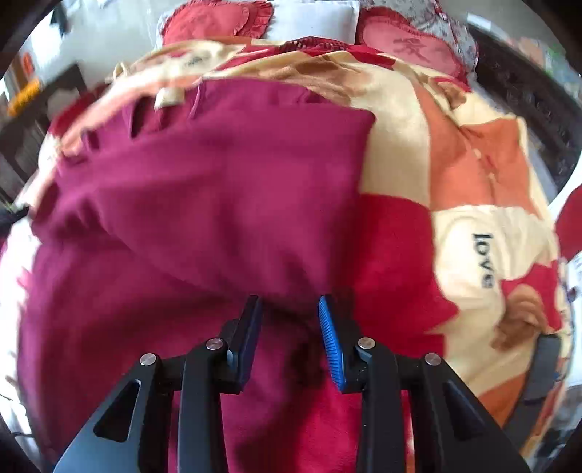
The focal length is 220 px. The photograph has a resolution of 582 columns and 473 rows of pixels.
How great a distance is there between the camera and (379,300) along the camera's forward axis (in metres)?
0.13

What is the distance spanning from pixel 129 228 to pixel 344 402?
0.19 meters

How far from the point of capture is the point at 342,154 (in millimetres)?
133

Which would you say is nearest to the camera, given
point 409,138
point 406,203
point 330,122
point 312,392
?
point 312,392

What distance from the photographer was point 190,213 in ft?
0.45

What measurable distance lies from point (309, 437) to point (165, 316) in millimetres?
117

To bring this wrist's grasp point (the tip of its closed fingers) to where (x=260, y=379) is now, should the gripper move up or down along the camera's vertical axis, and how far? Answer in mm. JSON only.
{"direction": "down", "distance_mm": 39}

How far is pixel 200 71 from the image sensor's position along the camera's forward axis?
237 millimetres

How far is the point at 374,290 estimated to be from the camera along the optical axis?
13.6 centimetres

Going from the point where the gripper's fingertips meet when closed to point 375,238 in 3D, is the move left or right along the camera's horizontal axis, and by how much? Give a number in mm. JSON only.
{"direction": "right", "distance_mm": 56}

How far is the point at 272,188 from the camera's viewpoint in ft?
0.45

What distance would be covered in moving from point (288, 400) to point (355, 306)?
0.230 feet

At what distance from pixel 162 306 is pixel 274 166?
118 millimetres

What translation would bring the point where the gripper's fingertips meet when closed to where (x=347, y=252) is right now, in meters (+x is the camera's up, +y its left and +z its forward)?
(0.031, -0.034, 0.008)

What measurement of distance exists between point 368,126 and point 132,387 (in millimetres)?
192

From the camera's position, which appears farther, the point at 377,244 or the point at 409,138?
the point at 409,138

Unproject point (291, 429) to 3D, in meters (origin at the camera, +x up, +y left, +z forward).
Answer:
(-0.108, 0.000, 0.098)

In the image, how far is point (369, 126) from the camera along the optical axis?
0.14 metres

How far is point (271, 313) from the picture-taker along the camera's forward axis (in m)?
0.12

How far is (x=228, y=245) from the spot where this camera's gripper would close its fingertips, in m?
0.05

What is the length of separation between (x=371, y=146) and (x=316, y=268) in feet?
0.37

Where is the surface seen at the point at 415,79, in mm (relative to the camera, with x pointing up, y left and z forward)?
(297, -223, 275)

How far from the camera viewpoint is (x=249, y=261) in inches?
5.02

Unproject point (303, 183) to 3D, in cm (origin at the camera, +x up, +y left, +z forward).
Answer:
(3.7, -0.7, 13.2)

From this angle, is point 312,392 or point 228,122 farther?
point 228,122

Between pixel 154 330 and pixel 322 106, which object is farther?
pixel 322 106

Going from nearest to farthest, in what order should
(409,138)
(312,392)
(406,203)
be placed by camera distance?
(312,392), (406,203), (409,138)
